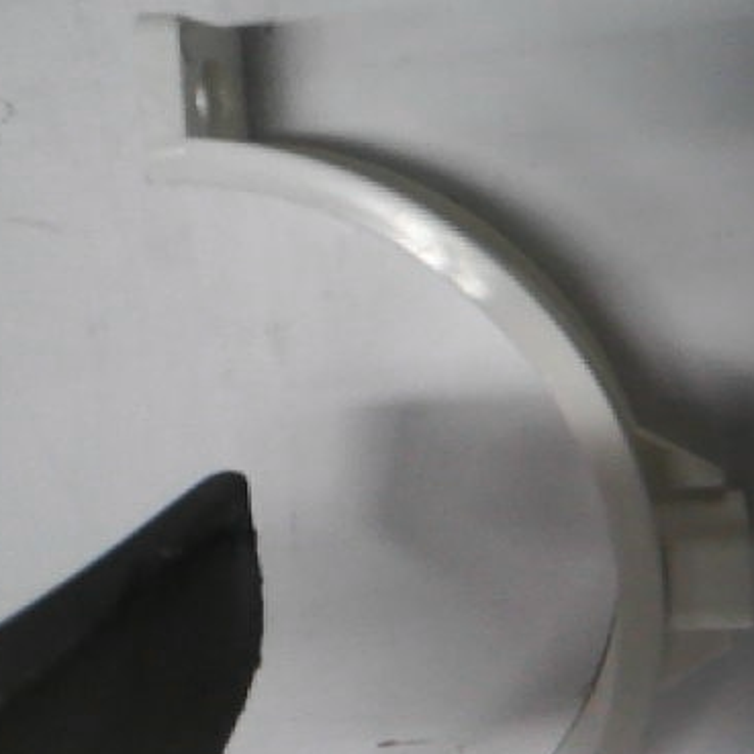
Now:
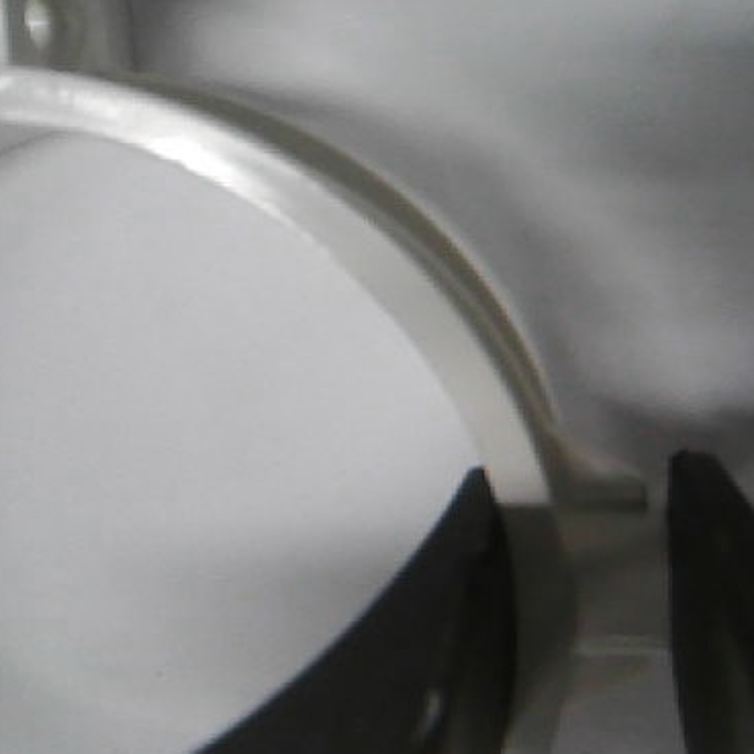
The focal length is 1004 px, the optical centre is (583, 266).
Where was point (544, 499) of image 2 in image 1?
moved
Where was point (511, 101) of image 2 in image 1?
out of view
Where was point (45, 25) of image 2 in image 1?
moved
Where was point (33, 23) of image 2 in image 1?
moved
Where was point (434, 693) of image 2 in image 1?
on the gripper
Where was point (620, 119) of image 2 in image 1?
out of view
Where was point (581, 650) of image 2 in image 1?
moved
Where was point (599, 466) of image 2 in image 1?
moved
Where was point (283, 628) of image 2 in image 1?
out of view
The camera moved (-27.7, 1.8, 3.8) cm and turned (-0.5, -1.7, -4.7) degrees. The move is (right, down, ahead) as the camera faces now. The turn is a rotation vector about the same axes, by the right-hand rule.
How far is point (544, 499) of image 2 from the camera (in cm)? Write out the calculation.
Match in image 1: it moved, so can't triangulate
Estimated depth ≈ 10.6 cm
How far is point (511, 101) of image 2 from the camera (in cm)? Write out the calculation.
Match in image 1: out of view, so can't triangulate
Estimated depth ≈ 13.0 cm
